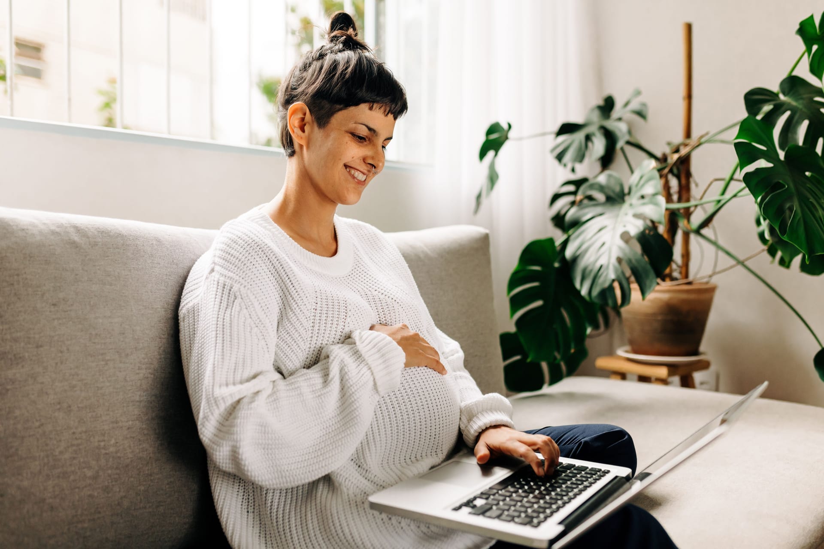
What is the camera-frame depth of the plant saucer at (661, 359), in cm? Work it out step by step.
Opposite edges: (615, 351), (706, 358)
Physical span across the line of sight ≈ 28.6 cm
Span in pixels = √((706 − 615)² + (358 − 351)²) = 91 px
Focal length ≈ 650 px
Depth = focal length × physical span / span in pixels = 650 × 28.6 / 91 = 204.3 cm
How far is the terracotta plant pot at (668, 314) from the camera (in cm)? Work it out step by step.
Opposite edges: (621, 310), (710, 310)
Physical span across the line of sight ≈ 27.9 cm
Span in pixels = 710 − 621 = 89 px
Depth = focal length × physical span / span in pixels = 650 × 27.9 / 89 = 203.8 cm
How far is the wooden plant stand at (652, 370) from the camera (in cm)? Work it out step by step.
Opposite edges: (595, 362), (709, 367)
Physical span across the line of sight ≈ 37.1 cm
Span in pixels = √((709 − 595)² + (367 − 362)²) = 114 px
Depth = focal length × physical span / span in pixels = 650 × 37.1 / 114 = 211.5 cm
